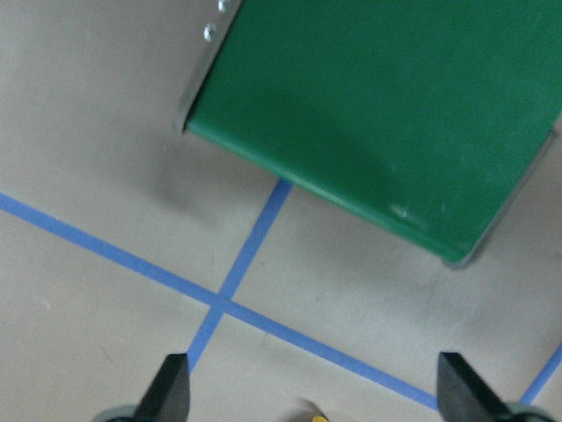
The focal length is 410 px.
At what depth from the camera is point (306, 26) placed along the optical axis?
17.3 centimetres

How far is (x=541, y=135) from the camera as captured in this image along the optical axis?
187 mm

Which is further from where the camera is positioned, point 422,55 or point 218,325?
point 218,325

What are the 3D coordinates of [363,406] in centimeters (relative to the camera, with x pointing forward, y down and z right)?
(29.8, 14.4, 5.8)

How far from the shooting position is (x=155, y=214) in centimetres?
26.0

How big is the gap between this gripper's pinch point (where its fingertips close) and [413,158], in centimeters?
9.9

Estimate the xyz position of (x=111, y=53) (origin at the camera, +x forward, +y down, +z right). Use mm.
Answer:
(238, -92, -102)

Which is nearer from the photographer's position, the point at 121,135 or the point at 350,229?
the point at 121,135

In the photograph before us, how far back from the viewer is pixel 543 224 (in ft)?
0.91

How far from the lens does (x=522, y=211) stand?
27.3cm

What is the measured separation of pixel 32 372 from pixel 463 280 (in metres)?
0.30

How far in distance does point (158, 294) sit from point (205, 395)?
0.08 m

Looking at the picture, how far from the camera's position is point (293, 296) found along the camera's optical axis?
27.7 centimetres

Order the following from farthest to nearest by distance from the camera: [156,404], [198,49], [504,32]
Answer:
[198,49], [504,32], [156,404]

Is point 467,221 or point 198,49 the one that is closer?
point 467,221

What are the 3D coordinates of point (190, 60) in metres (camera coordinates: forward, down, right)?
(0.241, -0.089, -0.056)

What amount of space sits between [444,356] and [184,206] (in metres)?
0.18

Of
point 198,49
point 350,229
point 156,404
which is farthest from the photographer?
point 350,229

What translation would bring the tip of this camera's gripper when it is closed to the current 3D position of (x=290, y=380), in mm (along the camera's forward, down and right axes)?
(130, 63, -8)

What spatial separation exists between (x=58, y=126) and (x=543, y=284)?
33.8 centimetres

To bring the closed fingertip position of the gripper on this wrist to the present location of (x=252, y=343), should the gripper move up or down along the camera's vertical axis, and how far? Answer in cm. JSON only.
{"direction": "down", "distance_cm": 3.4}

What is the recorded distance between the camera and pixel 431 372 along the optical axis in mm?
295

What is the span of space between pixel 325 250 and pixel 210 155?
9.7cm

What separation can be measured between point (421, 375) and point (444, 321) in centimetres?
4.5

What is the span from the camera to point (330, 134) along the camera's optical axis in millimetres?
183

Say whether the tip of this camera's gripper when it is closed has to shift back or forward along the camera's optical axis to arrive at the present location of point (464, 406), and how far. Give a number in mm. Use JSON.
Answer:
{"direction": "back", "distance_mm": 37}

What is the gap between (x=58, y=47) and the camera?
0.24 metres
